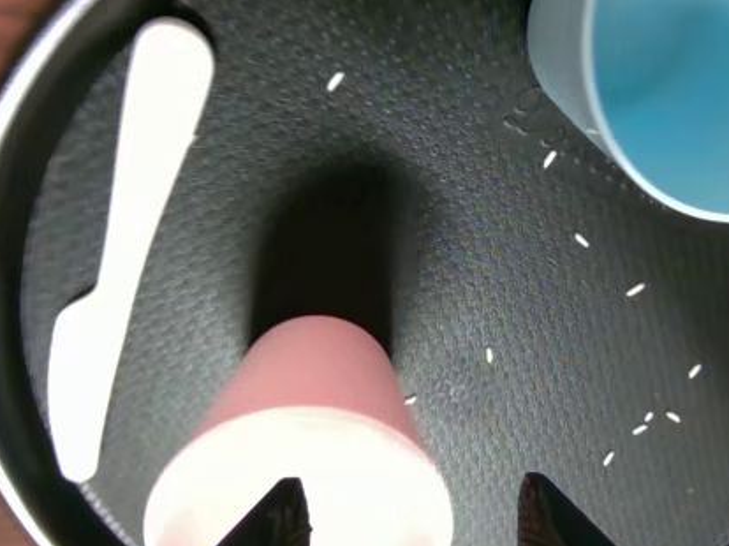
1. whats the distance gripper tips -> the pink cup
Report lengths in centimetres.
4.8 cm
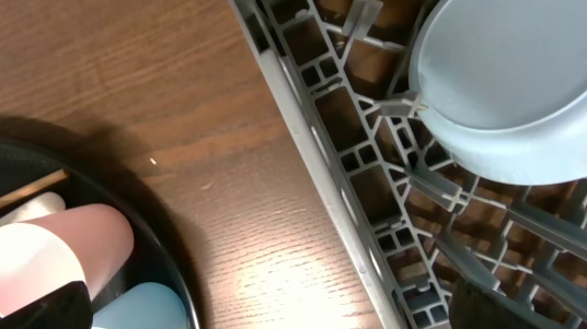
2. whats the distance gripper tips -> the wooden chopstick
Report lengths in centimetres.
26.2 cm
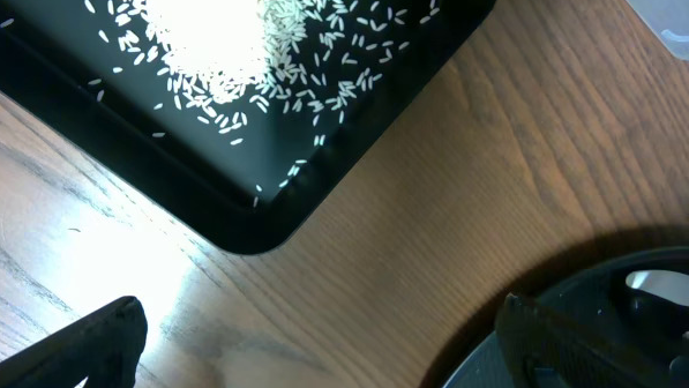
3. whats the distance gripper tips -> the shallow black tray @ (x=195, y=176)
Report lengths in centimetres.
13.3 cm
